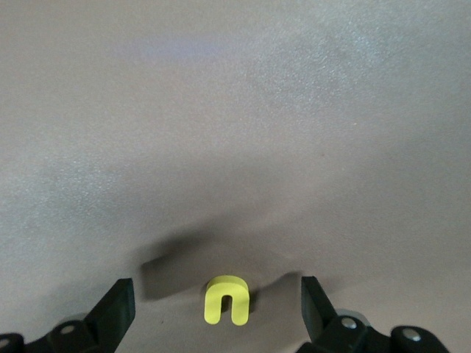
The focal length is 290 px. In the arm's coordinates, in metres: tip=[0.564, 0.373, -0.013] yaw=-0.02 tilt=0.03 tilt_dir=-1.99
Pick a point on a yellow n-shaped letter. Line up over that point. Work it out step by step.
Yellow n-shaped letter: pixel (227, 286)
Where the gripper would land: (218, 281)
Gap right in the picture: about 0.006 m
Gap up in the picture: about 0.006 m
Picture right, in the arm's axes = (cos(yaw), sin(yaw)) = (cos(-0.02), sin(-0.02)) = (1.000, -0.020)
Picture up, in the arm's axes = (-sin(yaw), cos(yaw)) = (0.020, 1.000)
Move = gap right * picture right + gap up * picture up = 0.006 * (1.000, -0.020) + 0.006 * (0.020, 1.000) = (0.006, 0.006) m
Goal = tip + move = (0.564, 0.373) + (0.006, 0.006) = (0.570, 0.379) m
Length of the move = sqrt(0.006^2 + 0.006^2) = 0.008 m
Lined up to begin with (within 0.02 m)? 0.008 < 0.02, so yes
